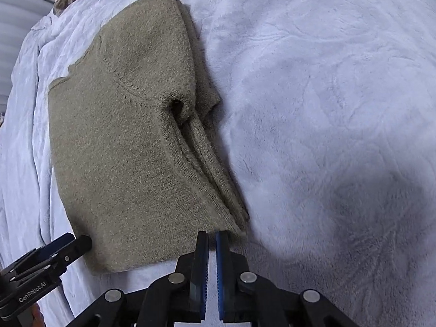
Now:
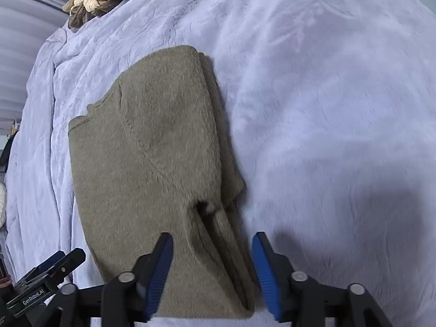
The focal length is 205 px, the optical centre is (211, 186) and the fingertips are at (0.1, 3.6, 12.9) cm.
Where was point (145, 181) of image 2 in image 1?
[118, 108]
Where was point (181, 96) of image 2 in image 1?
[157, 26]
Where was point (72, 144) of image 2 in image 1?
[51, 101]
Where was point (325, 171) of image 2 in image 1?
[302, 69]
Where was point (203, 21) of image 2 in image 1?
out of view
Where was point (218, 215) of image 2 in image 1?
[193, 123]
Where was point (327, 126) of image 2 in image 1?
[299, 33]
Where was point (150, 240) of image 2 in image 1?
[121, 167]
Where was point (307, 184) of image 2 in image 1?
[285, 81]
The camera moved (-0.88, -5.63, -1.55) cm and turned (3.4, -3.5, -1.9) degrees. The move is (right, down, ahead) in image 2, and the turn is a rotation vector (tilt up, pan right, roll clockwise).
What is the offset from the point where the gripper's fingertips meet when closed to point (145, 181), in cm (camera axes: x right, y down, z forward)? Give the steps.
In image 1: (118, 108)
Lens distortion: too large to triangulate
Estimated depth ~ 17.9 cm
Right of the camera = (x - centre x) * depth / focal length = (145 - 211) * 17.9 / 205 = -5.8 cm
Down from the camera = (y - centre y) * depth / focal length = (181 - 186) * 17.9 / 205 = -0.4 cm
Offset = (right, down, depth) - fingertips = (-5.8, -0.4, 17.9) - (0.1, 3.6, 12.9) = (-5.9, -4.0, 5.0) cm
If I closed now, would that point be between the fingertips? no
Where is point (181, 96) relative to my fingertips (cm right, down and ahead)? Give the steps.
In image 1: (157, 26)
Lens distortion: too large to triangulate
Estimated depth ~ 16.0 cm
Right of the camera ~ -2.5 cm
Down from the camera ~ -7.6 cm
Offset = (right, down, depth) - fingertips = (-2.5, -7.6, 16.0) - (0.1, 3.6, 12.9) = (-2.6, -11.2, 3.1) cm
If I closed now, would that point be between the fingertips? no
